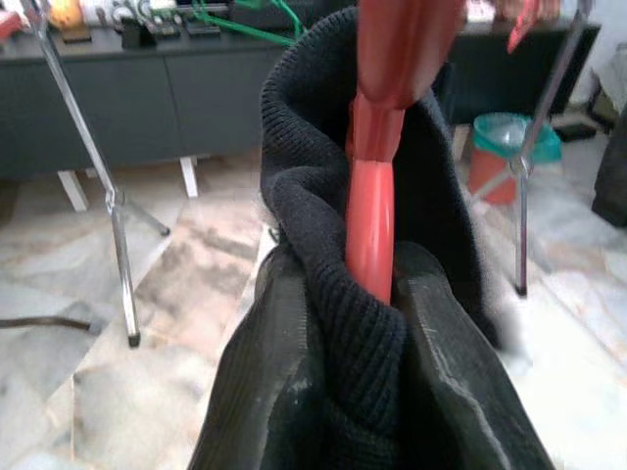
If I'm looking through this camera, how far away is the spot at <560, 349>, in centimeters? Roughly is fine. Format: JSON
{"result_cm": 97}
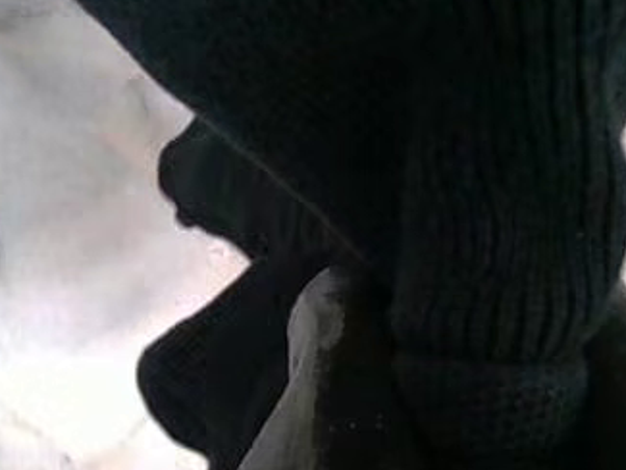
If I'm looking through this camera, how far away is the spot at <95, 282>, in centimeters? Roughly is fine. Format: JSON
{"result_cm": 77}
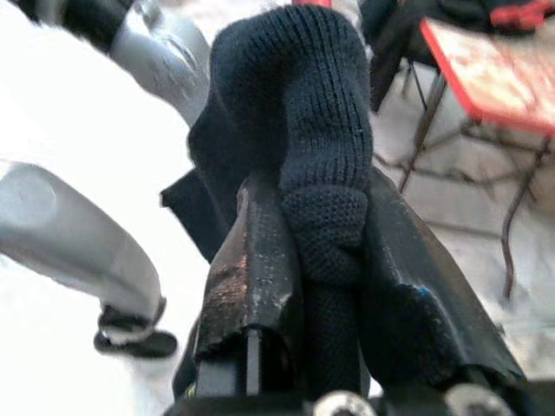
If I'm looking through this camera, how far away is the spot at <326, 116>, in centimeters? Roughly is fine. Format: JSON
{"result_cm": 7}
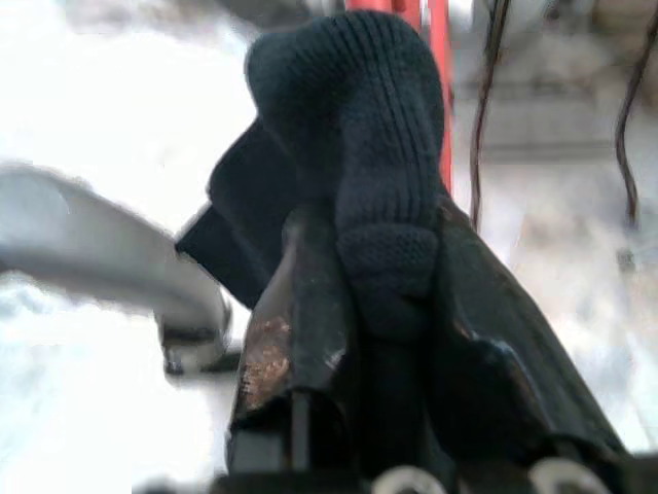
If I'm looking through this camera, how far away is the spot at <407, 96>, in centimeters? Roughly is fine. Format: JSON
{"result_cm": 7}
